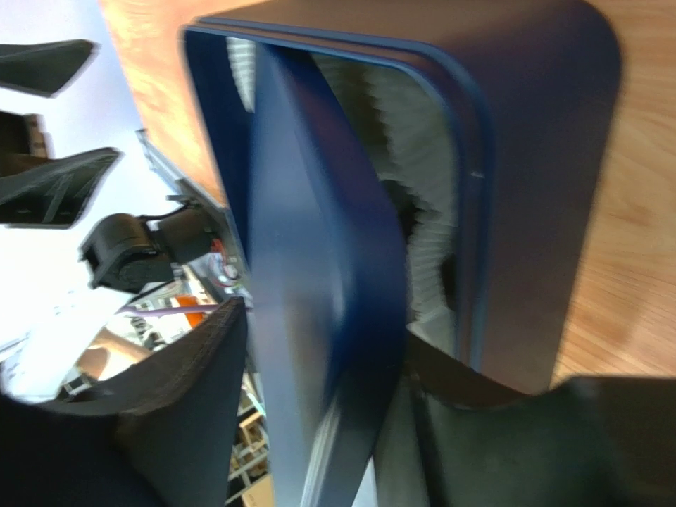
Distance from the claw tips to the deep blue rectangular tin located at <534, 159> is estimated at 3 inches.
